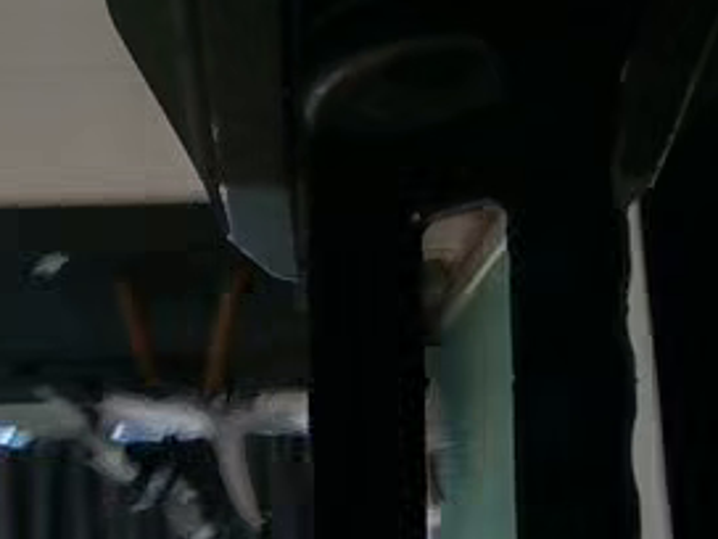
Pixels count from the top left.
The spot at pixel (x=619, y=331) is how far from the camera? Answer: 6.5 centimeters
What's the camera depth reading for the spot at pixel (x=201, y=3)? Answer: 7.2 centimeters
what is distance between the spot at pixel (x=671, y=48) and the spot at pixel (x=146, y=33) Answer: 3.6 centimeters
Give me the depth of the spot at pixel (x=671, y=48). Answer: 7.2 centimeters
I'd like the distance from the camera to the spot at pixel (x=146, y=33). Answer: 7.4 centimeters
So how far is the spot at pixel (x=201, y=3) from the spot at pixel (x=619, y=331)? Answer: 3.5 centimeters
